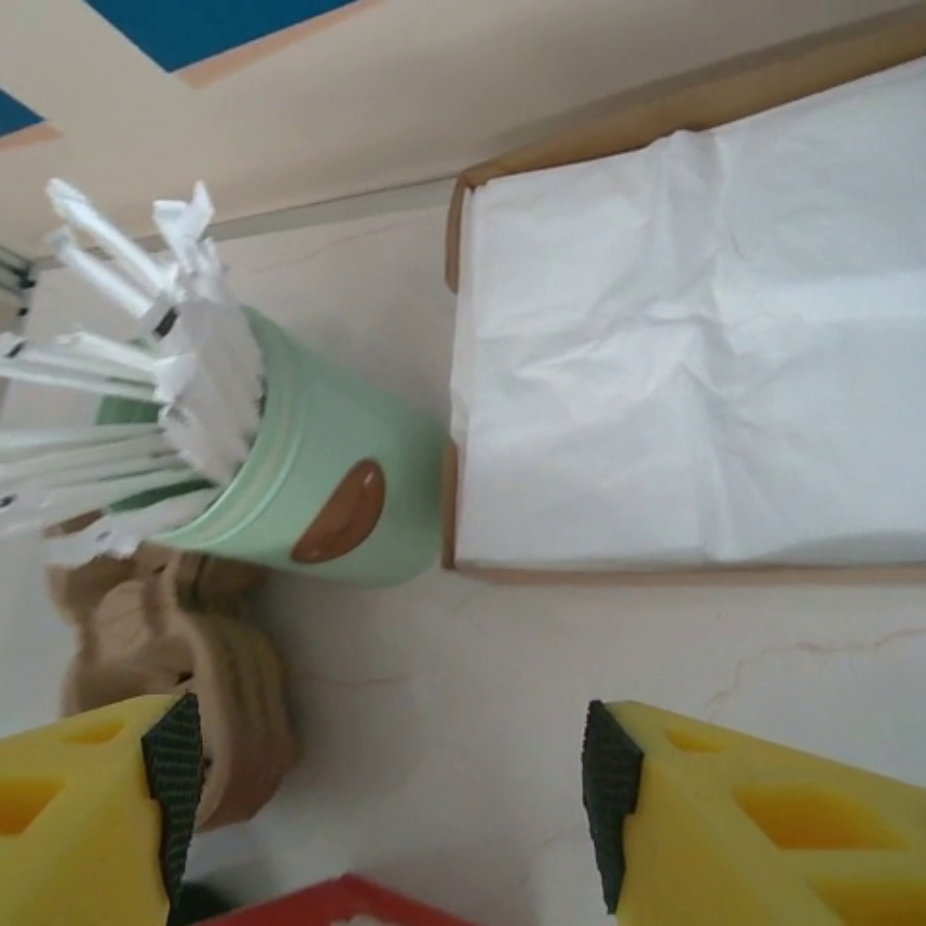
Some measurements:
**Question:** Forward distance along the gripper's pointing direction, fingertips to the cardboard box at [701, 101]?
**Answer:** 31.3 centimeters

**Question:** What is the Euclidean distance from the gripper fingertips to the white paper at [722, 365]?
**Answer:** 26.3 centimeters

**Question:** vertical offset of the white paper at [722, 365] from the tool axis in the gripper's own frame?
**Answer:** down by 3.0 centimeters

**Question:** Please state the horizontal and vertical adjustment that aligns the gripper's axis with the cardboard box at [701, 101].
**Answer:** right by 14.1 centimeters, up by 6.6 centimeters

